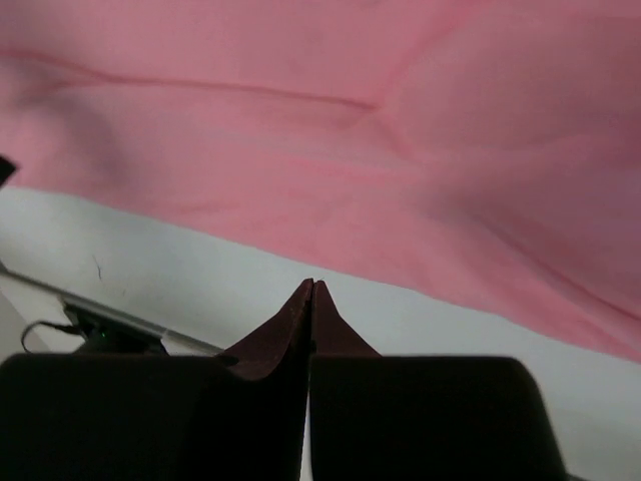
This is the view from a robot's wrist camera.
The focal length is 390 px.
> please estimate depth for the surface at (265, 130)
21.7 cm
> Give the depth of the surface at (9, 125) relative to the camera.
33.8 cm
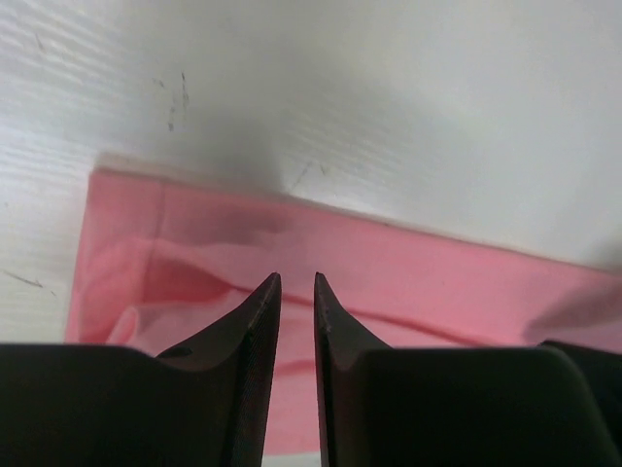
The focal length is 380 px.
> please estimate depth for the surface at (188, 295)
16.8 cm
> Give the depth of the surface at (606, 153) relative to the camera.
19.8 cm
